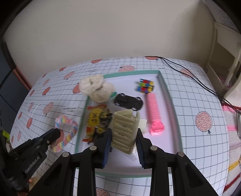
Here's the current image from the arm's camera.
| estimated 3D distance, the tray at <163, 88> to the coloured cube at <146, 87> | 6.0cm |
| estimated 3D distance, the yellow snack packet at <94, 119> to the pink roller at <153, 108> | 14.1cm |
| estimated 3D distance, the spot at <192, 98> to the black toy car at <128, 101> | 21.0cm |
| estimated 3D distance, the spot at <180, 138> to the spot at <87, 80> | 28.2cm |
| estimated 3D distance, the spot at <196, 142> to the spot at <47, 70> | 109.1cm |
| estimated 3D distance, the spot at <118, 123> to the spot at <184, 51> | 50.9cm |
